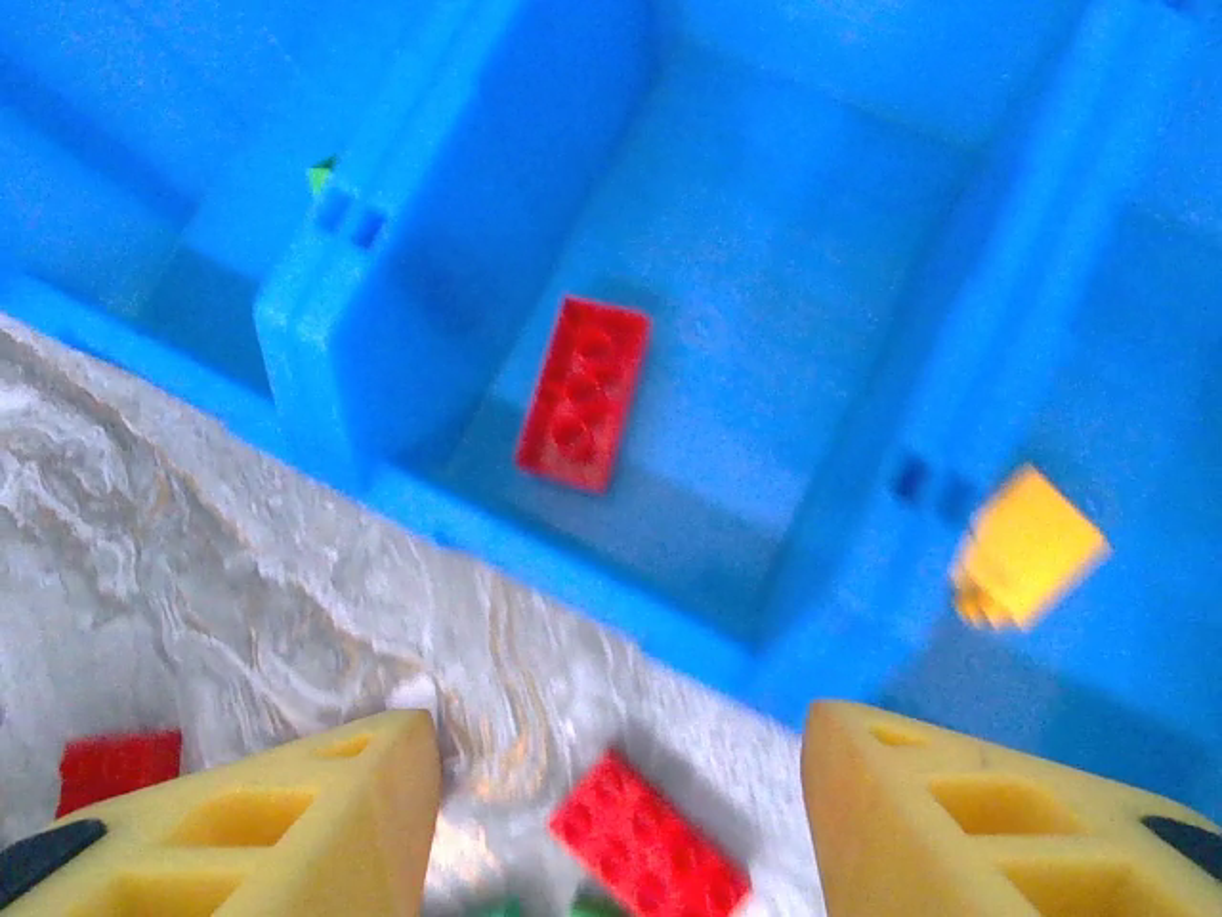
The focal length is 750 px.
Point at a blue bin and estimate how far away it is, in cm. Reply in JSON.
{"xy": [898, 230], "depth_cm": 28.4}
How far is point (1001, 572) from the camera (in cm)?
22.7
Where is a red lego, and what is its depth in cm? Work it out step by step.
Pixel: (596, 354)
Edge pixels: (559, 481), (607, 306)
Size in the image = √((607 − 559)² + (481 − 306)²) = 181 px
Physical size ≈ 6.5 cm
Distance from the camera = focal length × physical size ÷ size in the image = 750 × 6.5 ÷ 181 = 26.9 cm
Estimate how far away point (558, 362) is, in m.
0.269
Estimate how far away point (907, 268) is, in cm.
28.1
